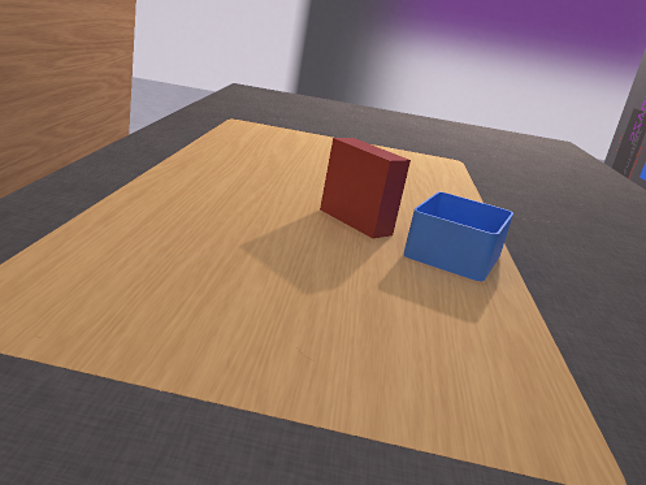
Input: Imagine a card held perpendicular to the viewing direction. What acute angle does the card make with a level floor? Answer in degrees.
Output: 69°
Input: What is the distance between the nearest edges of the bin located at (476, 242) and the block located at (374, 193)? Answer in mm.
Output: 21 mm
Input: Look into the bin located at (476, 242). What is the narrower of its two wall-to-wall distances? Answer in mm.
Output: 64 mm
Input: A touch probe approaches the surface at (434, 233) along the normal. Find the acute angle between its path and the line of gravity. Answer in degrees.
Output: 90°
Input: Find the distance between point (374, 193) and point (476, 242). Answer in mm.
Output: 97 mm
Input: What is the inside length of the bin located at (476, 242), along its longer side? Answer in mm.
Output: 79 mm
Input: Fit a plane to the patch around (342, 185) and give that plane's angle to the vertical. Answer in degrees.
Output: 0°
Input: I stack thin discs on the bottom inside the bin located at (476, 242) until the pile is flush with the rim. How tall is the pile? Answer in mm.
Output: 38 mm
